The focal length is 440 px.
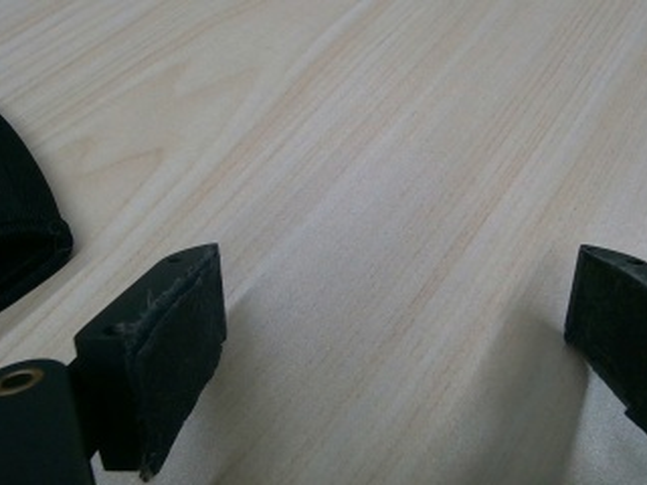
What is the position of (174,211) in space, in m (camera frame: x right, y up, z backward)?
(-0.041, 0.009, -0.124)

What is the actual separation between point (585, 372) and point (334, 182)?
0.08 meters

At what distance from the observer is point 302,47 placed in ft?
0.50

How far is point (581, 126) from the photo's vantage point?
0.424 feet

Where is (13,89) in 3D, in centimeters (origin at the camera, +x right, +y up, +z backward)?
(-10.0, 5.0, -15.0)

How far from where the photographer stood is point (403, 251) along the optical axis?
0.374ft

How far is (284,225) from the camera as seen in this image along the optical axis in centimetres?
12.0

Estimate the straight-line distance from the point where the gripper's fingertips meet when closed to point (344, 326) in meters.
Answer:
0.02

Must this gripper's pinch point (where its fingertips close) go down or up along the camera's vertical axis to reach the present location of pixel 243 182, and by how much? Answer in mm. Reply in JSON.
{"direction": "up", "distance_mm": 25}

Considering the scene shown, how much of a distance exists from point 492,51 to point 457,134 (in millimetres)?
40

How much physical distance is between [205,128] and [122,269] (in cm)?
4.9

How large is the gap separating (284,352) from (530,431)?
5.8cm

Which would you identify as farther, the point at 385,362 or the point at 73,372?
the point at 385,362

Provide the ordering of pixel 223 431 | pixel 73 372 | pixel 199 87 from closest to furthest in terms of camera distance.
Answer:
pixel 73 372, pixel 223 431, pixel 199 87

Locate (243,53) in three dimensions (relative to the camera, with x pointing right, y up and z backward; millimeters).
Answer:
(-27, 64, -152)

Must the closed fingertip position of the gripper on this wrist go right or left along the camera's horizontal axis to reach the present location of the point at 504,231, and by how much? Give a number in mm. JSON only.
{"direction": "right", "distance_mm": 30}

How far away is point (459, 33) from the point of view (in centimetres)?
15.1

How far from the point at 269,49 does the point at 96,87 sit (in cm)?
5.8

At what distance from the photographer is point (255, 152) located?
0.13 metres

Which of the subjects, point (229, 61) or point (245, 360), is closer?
point (245, 360)

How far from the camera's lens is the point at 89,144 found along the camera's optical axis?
0.14m

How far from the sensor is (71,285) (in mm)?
116

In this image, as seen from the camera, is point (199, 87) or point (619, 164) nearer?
point (619, 164)

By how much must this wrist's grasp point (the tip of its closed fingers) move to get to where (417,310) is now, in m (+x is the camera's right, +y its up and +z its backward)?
(0.005, -0.009, 0.006)

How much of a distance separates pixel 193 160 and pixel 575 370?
0.12 meters

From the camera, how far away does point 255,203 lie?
0.12m

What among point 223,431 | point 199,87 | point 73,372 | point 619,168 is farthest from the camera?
point 199,87
